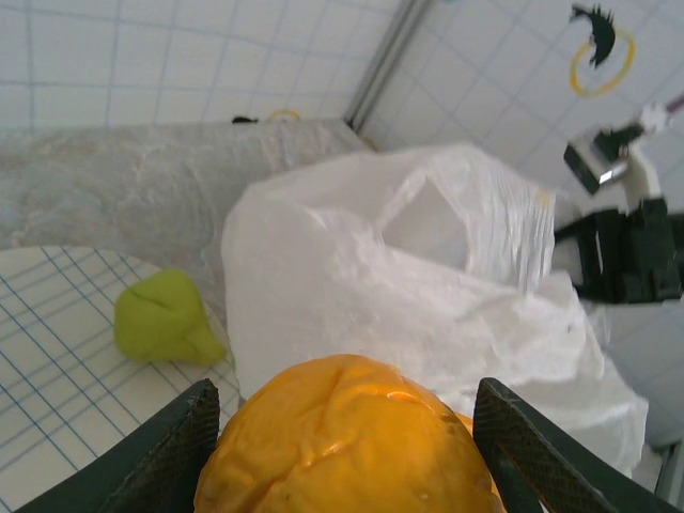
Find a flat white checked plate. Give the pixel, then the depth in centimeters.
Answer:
(53, 363), 30.5 centimeters

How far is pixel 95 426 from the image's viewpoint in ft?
0.953

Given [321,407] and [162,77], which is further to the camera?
[162,77]

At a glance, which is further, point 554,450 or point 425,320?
point 425,320

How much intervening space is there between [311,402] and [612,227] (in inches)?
10.98

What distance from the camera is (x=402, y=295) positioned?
168mm

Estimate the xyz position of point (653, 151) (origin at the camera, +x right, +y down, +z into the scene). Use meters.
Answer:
(0.401, -0.137, 0.530)

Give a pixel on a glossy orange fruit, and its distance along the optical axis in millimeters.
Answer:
(347, 438), 69 millimeters

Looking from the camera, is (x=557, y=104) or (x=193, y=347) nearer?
(x=193, y=347)

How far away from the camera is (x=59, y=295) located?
338 mm

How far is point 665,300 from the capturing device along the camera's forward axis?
247 millimetres

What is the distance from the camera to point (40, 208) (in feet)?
1.271

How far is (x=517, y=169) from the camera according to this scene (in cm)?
65.0

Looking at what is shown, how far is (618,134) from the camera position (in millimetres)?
288

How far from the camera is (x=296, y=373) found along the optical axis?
8.7cm

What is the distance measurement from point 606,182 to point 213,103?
509 millimetres

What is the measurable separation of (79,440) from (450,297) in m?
0.271

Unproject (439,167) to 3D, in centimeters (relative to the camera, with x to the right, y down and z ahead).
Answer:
(4.9, -4.5, 20.9)

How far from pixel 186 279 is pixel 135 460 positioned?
0.275 metres

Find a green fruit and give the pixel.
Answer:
(166, 319)
